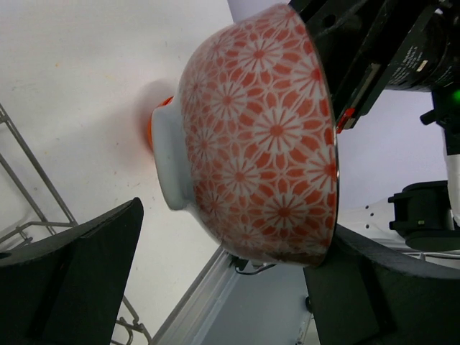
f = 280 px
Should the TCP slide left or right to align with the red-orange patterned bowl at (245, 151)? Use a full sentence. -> To grasp the red-orange patterned bowl, the jaws have to slide right.
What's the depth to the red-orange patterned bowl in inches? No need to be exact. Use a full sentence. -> The z-distance from the camera to the red-orange patterned bowl is 3 in.
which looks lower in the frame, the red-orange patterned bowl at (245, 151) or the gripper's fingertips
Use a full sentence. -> The gripper's fingertips are lower in the frame.
